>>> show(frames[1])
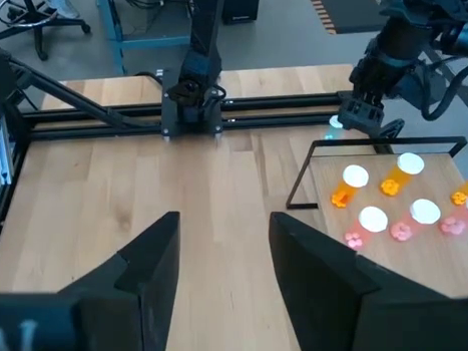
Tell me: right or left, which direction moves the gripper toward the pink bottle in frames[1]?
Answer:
Right.
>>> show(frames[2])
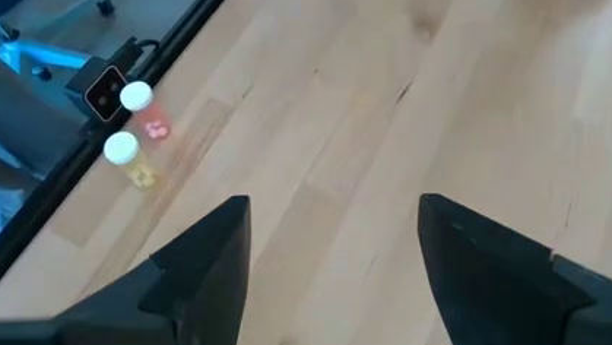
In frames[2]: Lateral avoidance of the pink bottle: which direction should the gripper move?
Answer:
Right.
